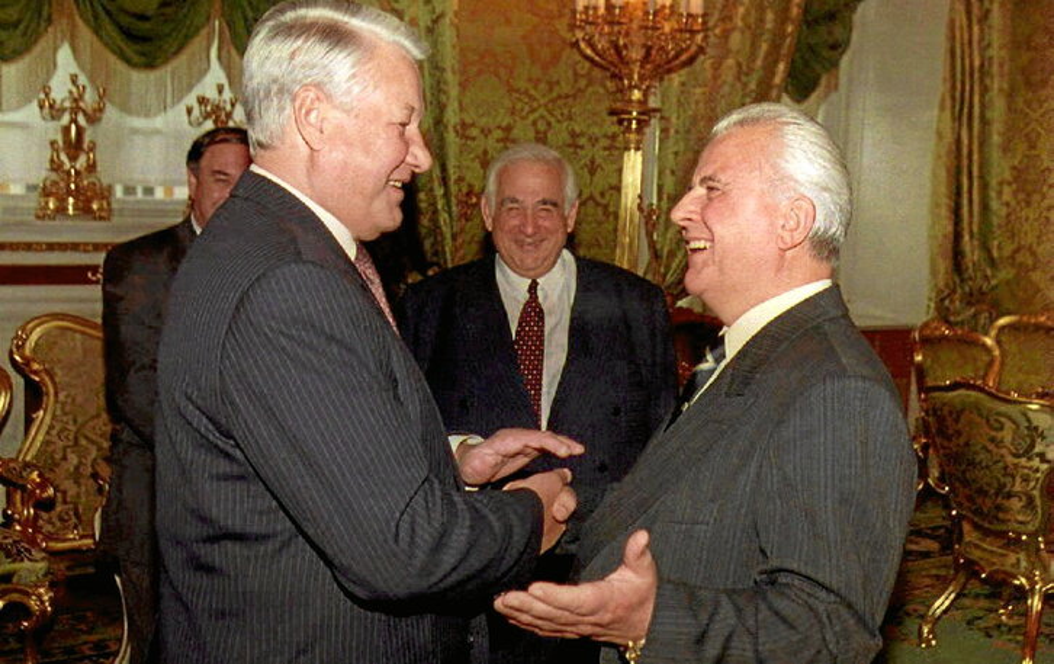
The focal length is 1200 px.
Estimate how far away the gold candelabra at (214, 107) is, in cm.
541.4
